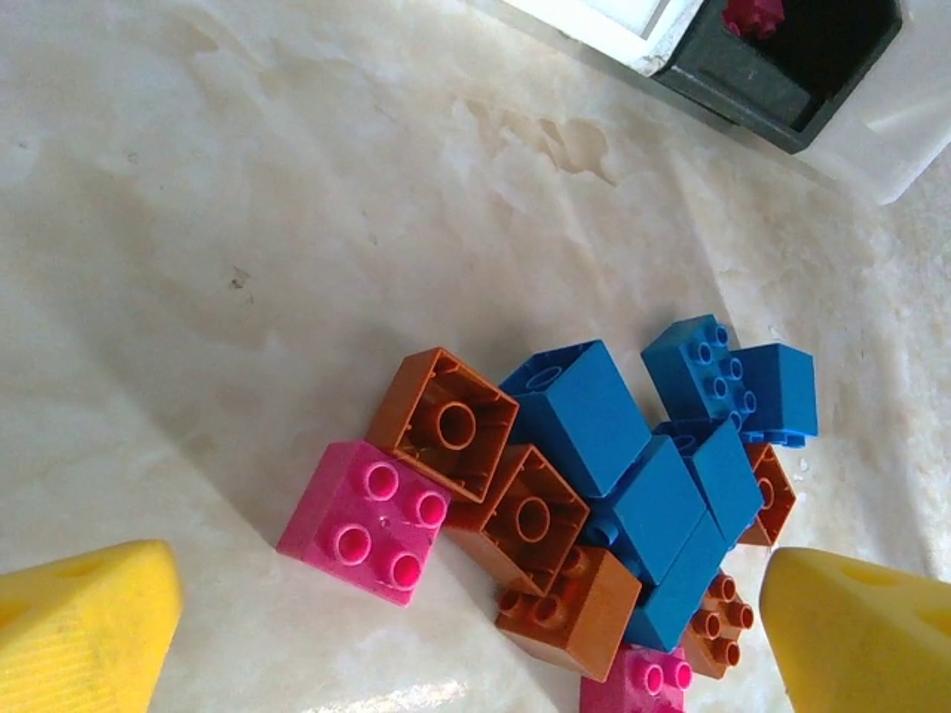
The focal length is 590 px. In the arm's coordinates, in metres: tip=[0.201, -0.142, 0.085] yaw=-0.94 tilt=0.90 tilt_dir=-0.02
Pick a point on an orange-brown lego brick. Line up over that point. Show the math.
Orange-brown lego brick: at (443, 419)
Going straight down, the gripper lands at: (331, 549)
Error right in the picture ≈ 0.034 m
Error up in the picture ≈ 0.033 m
Picture right, in the arm's axes = (cos(yaw), sin(yaw)) = (cos(-0.94), sin(-0.94)) = (0.590, -0.808)
Picture up, in the arm's axes = (-sin(yaw), cos(yaw)) = (0.808, 0.590)
Move = error right * picture right + error up * picture up = 0.034 * (0.590, -0.808) + 0.033 * (0.808, 0.590) = (0.047, -0.008) m
Goal = tip + move = (0.201, -0.142) + (0.047, -0.008) = (0.248, -0.150) m
Length of the move = sqrt(0.047^2 + (-0.008)^2) = 0.048 m
Lined up before the move (within 0.02 m)? 0.048 >= 0.02, so no
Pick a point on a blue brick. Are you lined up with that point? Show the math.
Blue brick: at (580, 412)
Going straight down, the gripper lands at: (331, 549)
Error right in the picture ≈ 0.072 m
Error up in the picture ≈ 0.037 m
Picture right, in the arm's axes = (cos(yaw), sin(yaw)) = (cos(-0.94), sin(-0.94)) = (0.590, -0.808)
Picture up, in the arm's axes = (-sin(yaw), cos(yaw)) = (0.808, 0.590)
Move = error right * picture right + error up * picture up = 0.072 * (0.590, -0.808) + 0.037 * (0.808, 0.590) = (0.072, -0.036) m
Goal = tip + move = (0.201, -0.142) + (0.072, -0.036) = (0.273, -0.178) m
Length of the move = sqrt(0.072^2 + (-0.036)^2) = 0.080 m
Lined up (within 0.02 m)? 0.080 >= 0.02, so no
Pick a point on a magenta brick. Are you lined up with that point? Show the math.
Magenta brick: at (364, 523)
Going straight down, the gripper lands at: (331, 549)
Error right in the picture ≈ 0.009 m
Error up in the picture ≈ 0.006 m
Picture right, in the arm's axes = (cos(yaw), sin(yaw)) = (cos(-0.94), sin(-0.94)) = (0.590, -0.808)
Picture up, in the arm's axes = (-sin(yaw), cos(yaw)) = (0.808, 0.590)
Move = error right * picture right + error up * picture up = 0.009 * (0.590, -0.808) + 0.006 * (0.808, 0.590) = (0.010, -0.004) m
Goal = tip + move = (0.201, -0.142) + (0.010, -0.004) = (0.211, -0.146) m
Length of the move = sqrt(0.010^2 + (-0.004)^2) = 0.011 m
Lined up (within 0.02 m)? 0.011 < 0.02, so yes
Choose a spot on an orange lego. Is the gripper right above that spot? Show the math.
Orange lego: at (572, 627)
Going straight down, the gripper lands at: (331, 549)
Error right in the picture ≈ 0.068 m
Error up in the picture ≈ -0.024 m
Picture right, in the arm's axes = (cos(yaw), sin(yaw)) = (cos(-0.94), sin(-0.94)) = (0.590, -0.808)
Picture up, in the arm's axes = (-sin(yaw), cos(yaw)) = (0.808, 0.590)
Move = error right * picture right + error up * picture up = 0.068 * (0.590, -0.808) + (-0.024) * (0.808, 0.590) = (0.021, -0.069) m
Goal = tip + move = (0.201, -0.142) + (0.021, -0.069) = (0.222, -0.211) m
Length of the move = sqrt(0.021^2 + (-0.069)^2) = 0.072 m
Lined up (within 0.02 m)? 0.072 >= 0.02, so no
